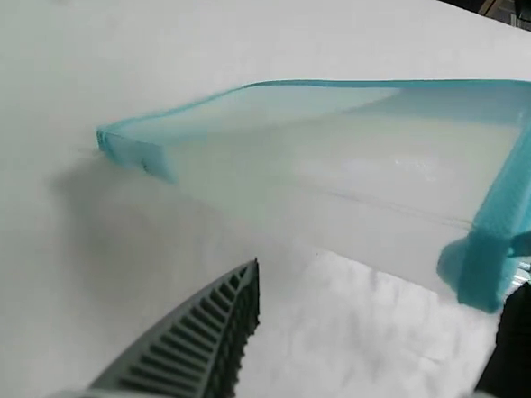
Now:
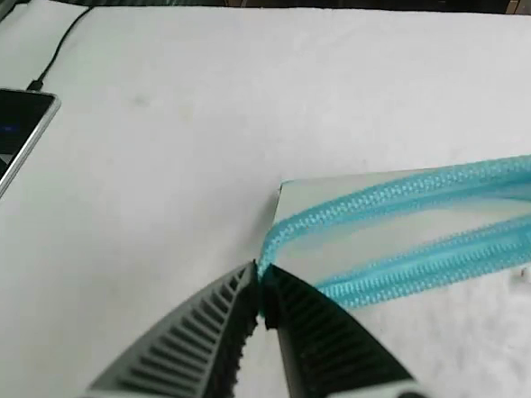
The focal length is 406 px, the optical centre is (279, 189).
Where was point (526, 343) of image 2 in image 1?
[431, 360]
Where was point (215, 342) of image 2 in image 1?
on the gripper
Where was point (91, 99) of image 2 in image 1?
out of view
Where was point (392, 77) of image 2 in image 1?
[342, 51]
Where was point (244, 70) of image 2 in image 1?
[175, 2]
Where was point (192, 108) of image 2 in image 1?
[101, 32]
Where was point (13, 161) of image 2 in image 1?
out of view
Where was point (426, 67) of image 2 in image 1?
[379, 47]
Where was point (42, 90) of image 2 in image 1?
out of view
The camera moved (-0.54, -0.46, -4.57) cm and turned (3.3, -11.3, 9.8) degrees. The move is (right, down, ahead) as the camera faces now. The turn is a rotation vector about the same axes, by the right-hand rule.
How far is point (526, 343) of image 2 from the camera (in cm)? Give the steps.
Match in image 1: (431, 360)
Lens distortion: small
With the camera's turn undone = (431, 360) rotated by (-3.3, 11.3, -9.8) degrees = (571, 369)
Shift in x = 571 - 526 = 45 px
Pixels from centre = 571 - 279 = 292 px
Depth = (focal length × move right - pixels from centre × move ahead) / shift = (406 × (-0.54) - 292 × (-4.57)) / 45 = (-219.24 - (-1334.44)) / 45 = 1115.2 / 45 = 24.8 cm
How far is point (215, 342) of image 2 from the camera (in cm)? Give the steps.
Match in image 1: it moves with the camera, so can't triangulate
Depth by eye ≈ 9.7 cm
